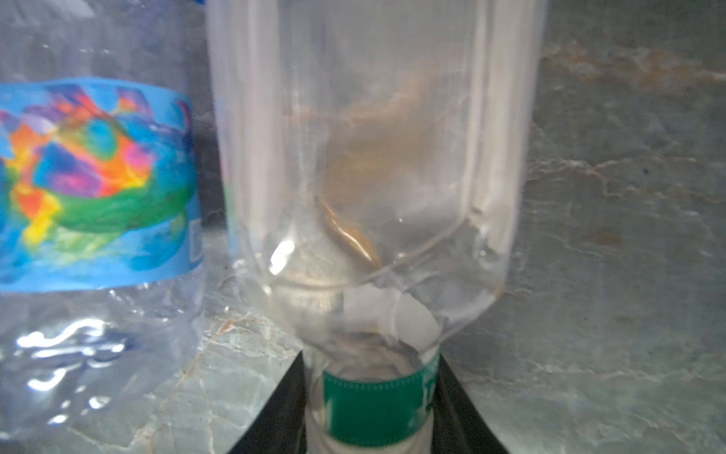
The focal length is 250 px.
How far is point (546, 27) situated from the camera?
0.081 meters

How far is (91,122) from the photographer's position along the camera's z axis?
0.202ft

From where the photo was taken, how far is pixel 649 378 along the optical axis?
8.9cm

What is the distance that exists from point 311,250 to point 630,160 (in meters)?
0.113

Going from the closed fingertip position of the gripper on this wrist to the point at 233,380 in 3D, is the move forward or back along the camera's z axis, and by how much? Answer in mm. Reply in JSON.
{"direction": "forward", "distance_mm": 24}

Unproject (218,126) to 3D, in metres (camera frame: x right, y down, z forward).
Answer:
(-0.060, -0.035, 0.103)

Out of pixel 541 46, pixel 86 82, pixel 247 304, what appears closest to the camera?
pixel 86 82

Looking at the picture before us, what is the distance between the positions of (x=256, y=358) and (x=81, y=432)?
0.122 metres

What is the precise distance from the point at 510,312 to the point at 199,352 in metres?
0.137

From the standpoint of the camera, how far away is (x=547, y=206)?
3.45 inches

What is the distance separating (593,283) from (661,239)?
24 millimetres

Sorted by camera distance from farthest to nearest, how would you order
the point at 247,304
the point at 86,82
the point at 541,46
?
the point at 247,304, the point at 541,46, the point at 86,82

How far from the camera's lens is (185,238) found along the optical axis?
73 millimetres

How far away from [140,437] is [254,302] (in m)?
0.104

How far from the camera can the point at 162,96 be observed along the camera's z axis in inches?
2.64

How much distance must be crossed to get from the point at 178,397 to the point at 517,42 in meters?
0.202

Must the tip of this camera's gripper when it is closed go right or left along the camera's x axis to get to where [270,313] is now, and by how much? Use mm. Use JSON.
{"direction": "left", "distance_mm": 40}

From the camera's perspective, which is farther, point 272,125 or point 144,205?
point 272,125

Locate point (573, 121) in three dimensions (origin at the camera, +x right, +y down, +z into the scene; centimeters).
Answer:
(6.8, -3.0, 8.3)

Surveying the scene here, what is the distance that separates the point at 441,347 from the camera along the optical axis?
0.328 feet

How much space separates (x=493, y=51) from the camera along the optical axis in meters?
0.084

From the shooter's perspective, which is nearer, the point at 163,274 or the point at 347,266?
the point at 163,274

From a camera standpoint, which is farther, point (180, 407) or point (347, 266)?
point (180, 407)

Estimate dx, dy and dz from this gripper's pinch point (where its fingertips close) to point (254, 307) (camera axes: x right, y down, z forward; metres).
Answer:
(-0.048, -0.014, 0.017)

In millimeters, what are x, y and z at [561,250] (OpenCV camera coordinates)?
(68, 10, 89)

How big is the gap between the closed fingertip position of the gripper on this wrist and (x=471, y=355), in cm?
4.2

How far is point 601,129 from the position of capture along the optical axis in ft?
0.269
